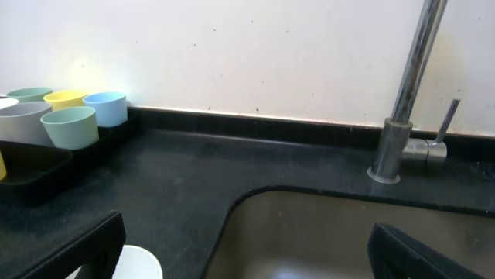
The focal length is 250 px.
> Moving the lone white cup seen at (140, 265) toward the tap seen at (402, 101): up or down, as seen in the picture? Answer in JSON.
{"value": "up"}
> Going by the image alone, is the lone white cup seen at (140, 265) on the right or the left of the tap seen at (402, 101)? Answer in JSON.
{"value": "left"}
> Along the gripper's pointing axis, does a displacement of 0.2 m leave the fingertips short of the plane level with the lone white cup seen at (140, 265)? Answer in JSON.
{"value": false}
